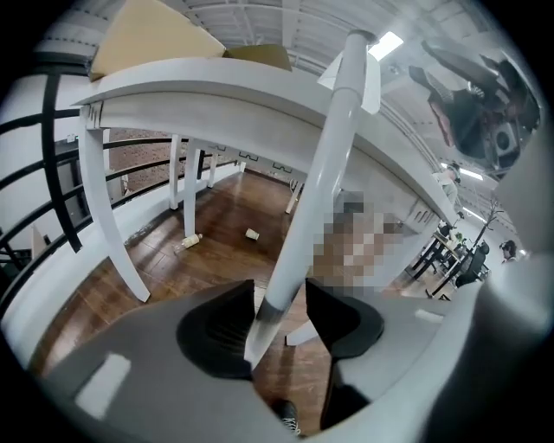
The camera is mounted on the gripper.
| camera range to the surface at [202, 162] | 1.43 m. |
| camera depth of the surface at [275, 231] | 1.30 m. |
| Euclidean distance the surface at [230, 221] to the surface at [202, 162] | 0.92 m. |
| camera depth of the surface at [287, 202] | 2.13 m. |
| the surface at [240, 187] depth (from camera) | 2.00 m. |
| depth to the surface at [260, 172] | 3.13 m. |
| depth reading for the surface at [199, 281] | 0.62 m. |
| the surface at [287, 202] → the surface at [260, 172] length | 1.45 m. |
